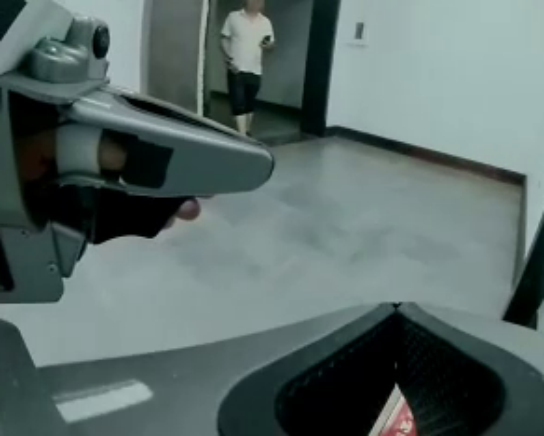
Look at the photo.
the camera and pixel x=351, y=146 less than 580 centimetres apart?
yes

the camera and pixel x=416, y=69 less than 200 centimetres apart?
no

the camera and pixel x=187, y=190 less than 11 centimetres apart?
no

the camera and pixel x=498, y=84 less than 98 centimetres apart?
no

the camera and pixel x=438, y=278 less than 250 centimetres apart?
yes

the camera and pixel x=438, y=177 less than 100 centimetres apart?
no

